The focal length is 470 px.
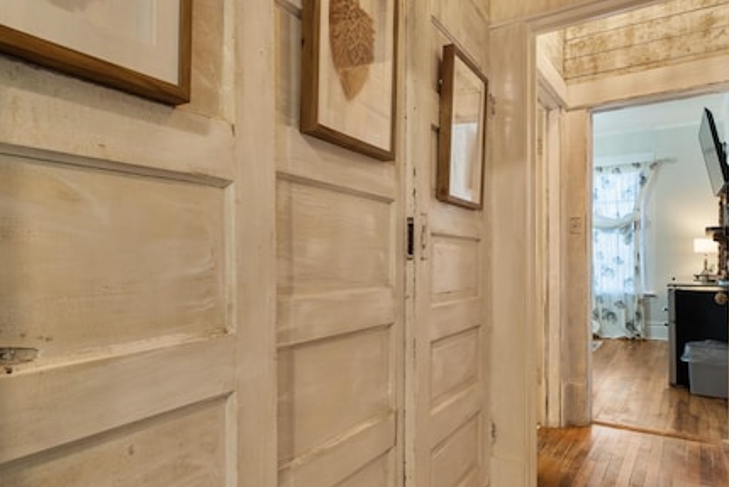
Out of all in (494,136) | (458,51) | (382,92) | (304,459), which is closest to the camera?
(304,459)

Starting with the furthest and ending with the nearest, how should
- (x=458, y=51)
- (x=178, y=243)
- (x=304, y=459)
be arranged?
(x=458, y=51) → (x=304, y=459) → (x=178, y=243)

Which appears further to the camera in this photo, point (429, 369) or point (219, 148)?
point (429, 369)

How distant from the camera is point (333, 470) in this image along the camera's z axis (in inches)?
41.6

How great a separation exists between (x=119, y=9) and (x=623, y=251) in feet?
24.6

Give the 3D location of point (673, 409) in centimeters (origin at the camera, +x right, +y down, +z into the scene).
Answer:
(230, 125, 350)

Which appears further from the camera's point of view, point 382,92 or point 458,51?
point 458,51

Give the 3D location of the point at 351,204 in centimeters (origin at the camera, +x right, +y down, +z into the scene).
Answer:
(-3, -9, 117)

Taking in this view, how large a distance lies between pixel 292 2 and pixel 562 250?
274 cm

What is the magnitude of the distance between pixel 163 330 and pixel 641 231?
7396 millimetres

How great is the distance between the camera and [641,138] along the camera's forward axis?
6.80m

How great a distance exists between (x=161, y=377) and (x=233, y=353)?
132 mm

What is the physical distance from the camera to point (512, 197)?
2036mm

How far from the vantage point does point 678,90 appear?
2.96 metres

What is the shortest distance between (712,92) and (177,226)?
348 cm

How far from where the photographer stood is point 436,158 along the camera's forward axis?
1.56 m

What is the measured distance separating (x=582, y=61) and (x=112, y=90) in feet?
11.2

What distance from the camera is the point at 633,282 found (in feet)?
22.2

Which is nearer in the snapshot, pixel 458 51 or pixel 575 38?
pixel 458 51

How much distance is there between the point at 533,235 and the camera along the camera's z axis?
6.67ft

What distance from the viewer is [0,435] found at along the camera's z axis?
48 cm

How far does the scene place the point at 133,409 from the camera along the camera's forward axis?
61 cm

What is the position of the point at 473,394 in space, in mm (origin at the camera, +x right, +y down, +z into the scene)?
(428, 599, 1832)
